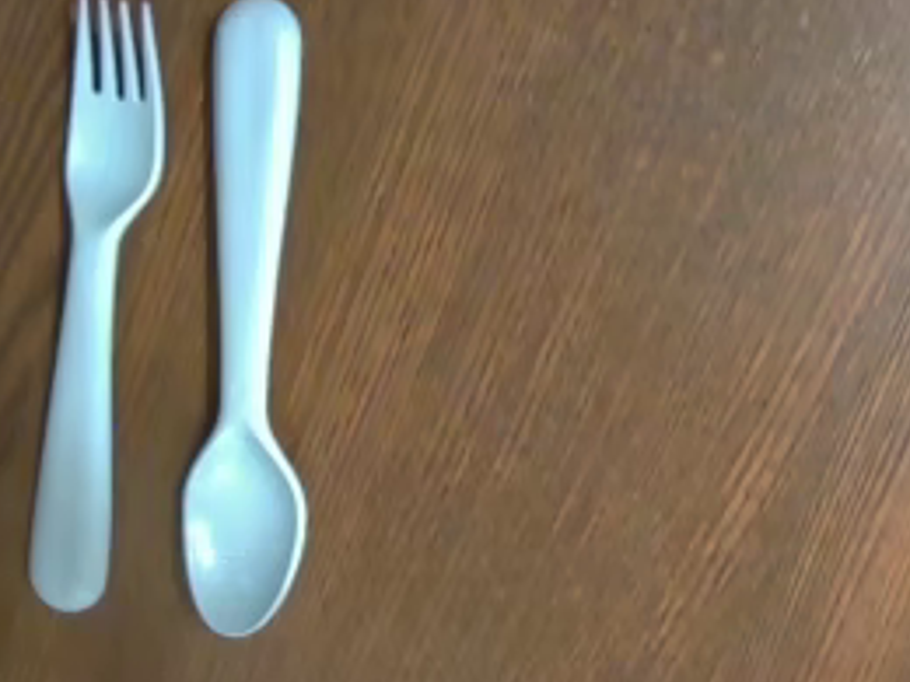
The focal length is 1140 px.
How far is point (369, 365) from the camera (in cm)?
29.4
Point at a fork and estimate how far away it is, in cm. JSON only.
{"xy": [113, 169], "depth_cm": 29.0}
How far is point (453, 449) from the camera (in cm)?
29.4
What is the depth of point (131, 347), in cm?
30.1
